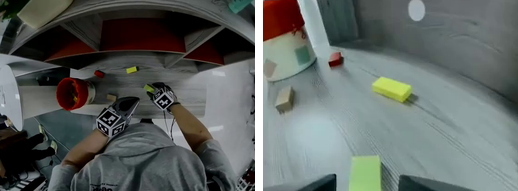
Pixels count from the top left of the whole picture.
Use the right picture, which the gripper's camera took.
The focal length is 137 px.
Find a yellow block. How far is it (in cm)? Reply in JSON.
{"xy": [393, 88], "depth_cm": 21.7}
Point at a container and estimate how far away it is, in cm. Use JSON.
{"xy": [272, 20], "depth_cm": 25.4}
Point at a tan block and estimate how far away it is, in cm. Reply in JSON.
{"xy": [286, 100], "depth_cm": 24.1}
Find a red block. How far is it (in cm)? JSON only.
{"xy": [336, 58], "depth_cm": 35.1}
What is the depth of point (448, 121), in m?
0.170
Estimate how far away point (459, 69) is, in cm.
24.4
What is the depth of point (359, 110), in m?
0.213
